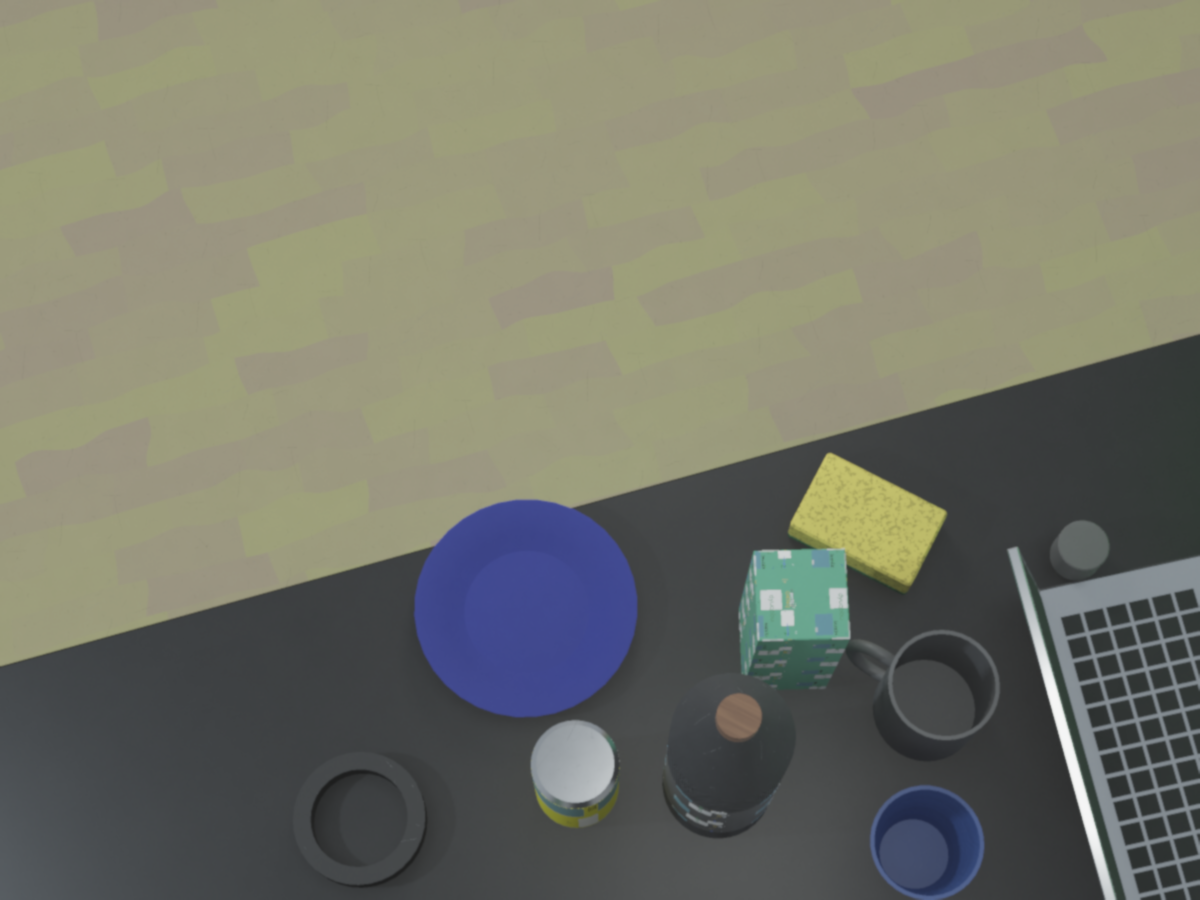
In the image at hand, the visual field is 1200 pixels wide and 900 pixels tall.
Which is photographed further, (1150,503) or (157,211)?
(157,211)

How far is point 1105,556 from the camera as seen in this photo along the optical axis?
1.82m

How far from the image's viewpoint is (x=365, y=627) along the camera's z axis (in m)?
1.85

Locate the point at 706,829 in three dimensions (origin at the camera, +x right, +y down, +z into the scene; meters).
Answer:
(0.082, 0.292, 1.755)

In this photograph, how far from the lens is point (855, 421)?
9.355 ft

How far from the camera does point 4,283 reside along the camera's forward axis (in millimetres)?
2907

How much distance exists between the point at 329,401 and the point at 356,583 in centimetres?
102.7

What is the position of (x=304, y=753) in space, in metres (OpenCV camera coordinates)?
(-0.236, 0.242, 1.819)

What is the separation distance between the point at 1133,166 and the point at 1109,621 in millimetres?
1254

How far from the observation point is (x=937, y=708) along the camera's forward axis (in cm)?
182.3

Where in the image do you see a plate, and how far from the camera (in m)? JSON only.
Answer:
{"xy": [525, 608], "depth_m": 1.848}

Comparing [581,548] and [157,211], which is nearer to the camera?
[581,548]

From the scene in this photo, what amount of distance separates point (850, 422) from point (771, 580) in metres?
1.22

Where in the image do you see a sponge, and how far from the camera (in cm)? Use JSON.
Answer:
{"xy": [867, 523], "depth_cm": 183.4}

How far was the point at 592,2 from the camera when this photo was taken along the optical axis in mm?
3017

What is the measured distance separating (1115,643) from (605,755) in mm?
438

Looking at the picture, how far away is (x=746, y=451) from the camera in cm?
284.1

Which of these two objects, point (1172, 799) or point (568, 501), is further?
point (568, 501)

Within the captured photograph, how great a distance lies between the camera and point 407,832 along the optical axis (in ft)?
5.83
